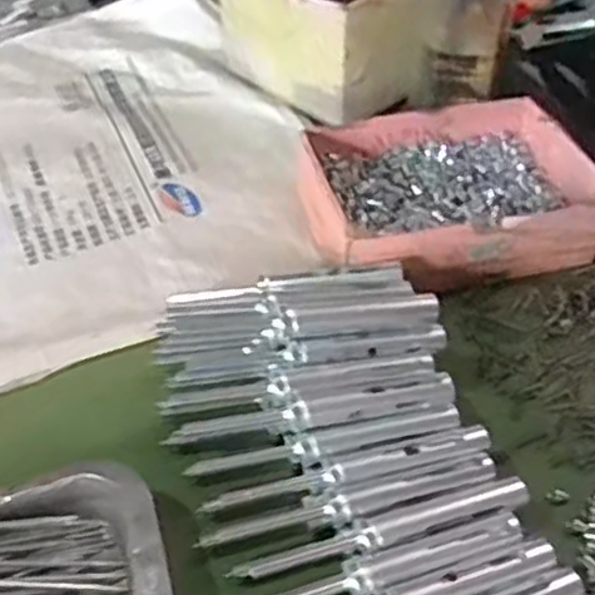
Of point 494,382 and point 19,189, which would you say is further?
point 19,189

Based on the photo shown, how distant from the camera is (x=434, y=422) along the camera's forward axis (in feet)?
1.368

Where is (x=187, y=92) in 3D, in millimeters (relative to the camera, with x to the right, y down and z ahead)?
(-94, -166, 709)

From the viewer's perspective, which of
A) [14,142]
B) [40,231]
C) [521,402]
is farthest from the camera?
[14,142]

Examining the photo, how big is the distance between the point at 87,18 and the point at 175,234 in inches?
13.17

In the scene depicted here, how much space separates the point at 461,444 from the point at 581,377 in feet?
0.353

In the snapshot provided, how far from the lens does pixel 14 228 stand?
59.0 cm

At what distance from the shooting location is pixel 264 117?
677 millimetres

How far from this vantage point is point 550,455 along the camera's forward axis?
1.437 feet

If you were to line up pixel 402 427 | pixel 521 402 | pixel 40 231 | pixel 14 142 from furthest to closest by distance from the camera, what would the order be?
pixel 14 142
pixel 40 231
pixel 521 402
pixel 402 427

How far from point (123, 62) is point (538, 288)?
1.417ft

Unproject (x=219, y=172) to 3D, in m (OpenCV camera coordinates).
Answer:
(-0.060, -0.091, 0.629)

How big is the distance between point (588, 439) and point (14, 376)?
0.343 m

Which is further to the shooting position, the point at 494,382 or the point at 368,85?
the point at 368,85

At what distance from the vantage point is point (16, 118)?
0.678m

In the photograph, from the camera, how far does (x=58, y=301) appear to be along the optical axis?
1.767ft

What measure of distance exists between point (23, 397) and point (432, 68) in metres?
0.374

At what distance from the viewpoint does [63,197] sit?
61.2 cm

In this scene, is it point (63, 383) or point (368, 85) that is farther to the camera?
point (368, 85)

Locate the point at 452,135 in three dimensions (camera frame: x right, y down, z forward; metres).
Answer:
(0.113, -0.112, 0.611)

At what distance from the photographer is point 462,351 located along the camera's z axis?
0.491 meters

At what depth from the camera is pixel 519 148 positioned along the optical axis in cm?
60.8

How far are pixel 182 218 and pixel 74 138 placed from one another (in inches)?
5.28
